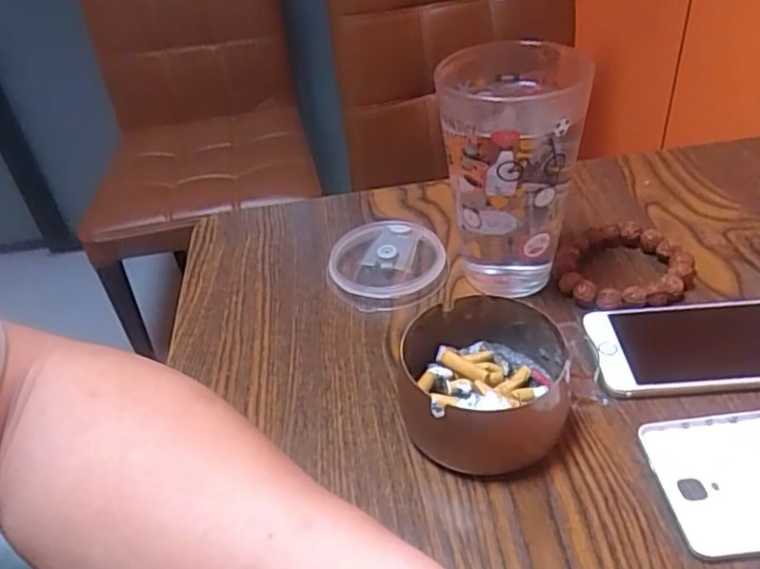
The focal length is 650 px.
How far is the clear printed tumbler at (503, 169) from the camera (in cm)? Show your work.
Opposite edges: (529, 40), (479, 291)
Real size ≈ 16.2 cm
Size in the image = sqrt((529 - 479)^2 + (291 - 40)^2) = 256 px
Distance = focal length * real size / size in the image = 650 * 16.2 / 256 = 41.1 cm
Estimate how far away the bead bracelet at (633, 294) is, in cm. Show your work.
Opposite edges: (553, 271), (693, 259)
Real size ≈ 9.3 cm
Size in the image = sqrt((693 - 553)^2 + (271 - 259)^2) = 141 px
Distance = focal length * real size / size in the image = 650 * 9.3 / 141 = 42.9 cm
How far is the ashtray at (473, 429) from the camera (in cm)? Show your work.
Opposite edges: (483, 295), (483, 475)
Real size ≈ 9.6 cm
Size in the image = 475 - 295 = 180 px
Distance = focal length * real size / size in the image = 650 * 9.6 / 180 = 34.7 cm
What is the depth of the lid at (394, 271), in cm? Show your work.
Opposite edges: (326, 266), (447, 265)
Real size ≈ 8.5 cm
Size in the image = sqrt((447 - 326)^2 + (266 - 265)^2) = 121 px
Distance = focal length * real size / size in the image = 650 * 8.5 / 121 = 45.7 cm
